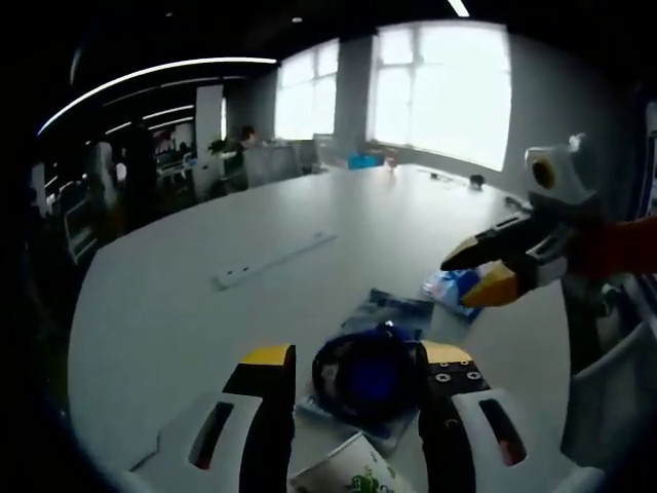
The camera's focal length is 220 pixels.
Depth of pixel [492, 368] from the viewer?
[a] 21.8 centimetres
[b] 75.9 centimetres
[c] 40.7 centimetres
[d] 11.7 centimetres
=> a
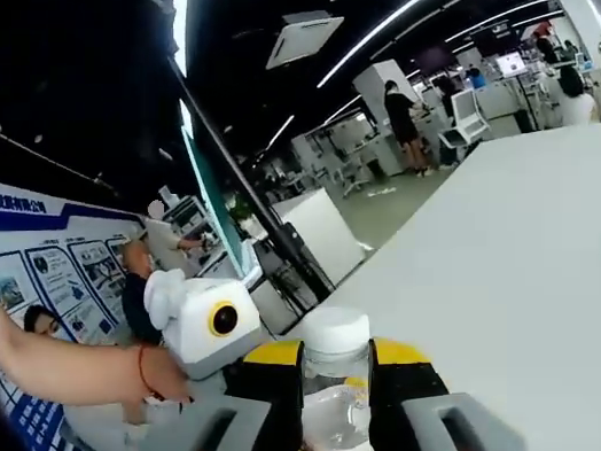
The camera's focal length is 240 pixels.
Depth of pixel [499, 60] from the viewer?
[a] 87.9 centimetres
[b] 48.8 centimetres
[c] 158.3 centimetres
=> c
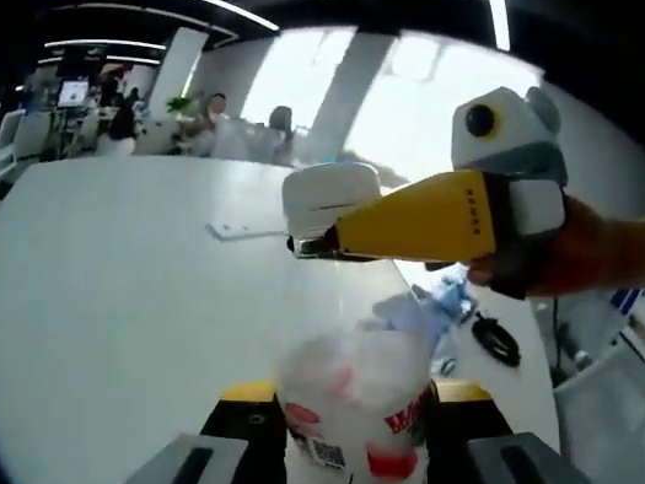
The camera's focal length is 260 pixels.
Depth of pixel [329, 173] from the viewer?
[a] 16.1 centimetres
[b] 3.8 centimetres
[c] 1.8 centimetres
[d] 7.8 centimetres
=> d
